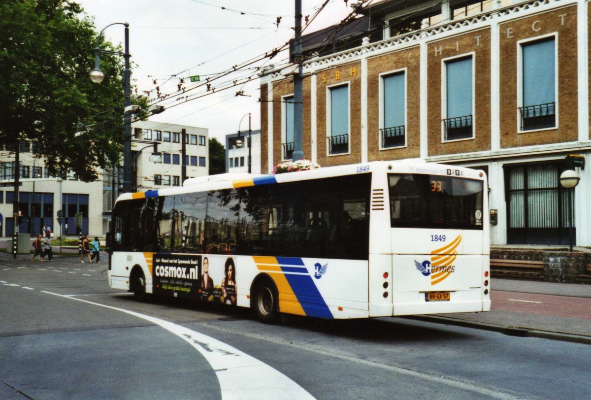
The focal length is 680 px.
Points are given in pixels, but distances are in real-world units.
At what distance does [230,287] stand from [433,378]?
6.69 metres

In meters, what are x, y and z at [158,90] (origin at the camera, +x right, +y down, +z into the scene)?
(-4.15, -3.33, 20.50)

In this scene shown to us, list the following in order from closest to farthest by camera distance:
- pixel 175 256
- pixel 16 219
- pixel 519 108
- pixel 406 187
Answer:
pixel 406 187 → pixel 175 256 → pixel 519 108 → pixel 16 219

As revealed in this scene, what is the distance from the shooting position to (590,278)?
60.8 ft

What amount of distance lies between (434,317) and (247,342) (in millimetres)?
4315

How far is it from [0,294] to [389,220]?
12412 millimetres

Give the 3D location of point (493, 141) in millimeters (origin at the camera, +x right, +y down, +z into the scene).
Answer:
(7007, -2085, 23938)

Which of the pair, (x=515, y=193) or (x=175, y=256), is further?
(x=515, y=193)

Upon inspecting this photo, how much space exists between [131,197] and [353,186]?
863 cm

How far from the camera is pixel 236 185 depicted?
13375 millimetres

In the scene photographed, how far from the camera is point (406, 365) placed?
809 cm

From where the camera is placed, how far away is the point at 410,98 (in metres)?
26.6

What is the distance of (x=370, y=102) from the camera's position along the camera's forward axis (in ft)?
92.2

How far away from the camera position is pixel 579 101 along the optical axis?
848 inches

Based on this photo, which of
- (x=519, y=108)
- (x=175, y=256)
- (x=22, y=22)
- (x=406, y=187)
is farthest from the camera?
(x=22, y=22)

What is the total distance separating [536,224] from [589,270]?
4.60 metres

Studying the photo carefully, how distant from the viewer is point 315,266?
36.0 feet

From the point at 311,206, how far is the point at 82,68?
3044cm

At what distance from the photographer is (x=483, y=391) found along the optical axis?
6578mm

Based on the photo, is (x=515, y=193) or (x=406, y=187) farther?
(x=515, y=193)

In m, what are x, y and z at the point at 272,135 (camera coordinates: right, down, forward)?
(-1.14, -3.12, 32.84)

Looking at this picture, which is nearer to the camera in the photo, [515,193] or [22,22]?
[515,193]

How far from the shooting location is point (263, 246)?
12336mm
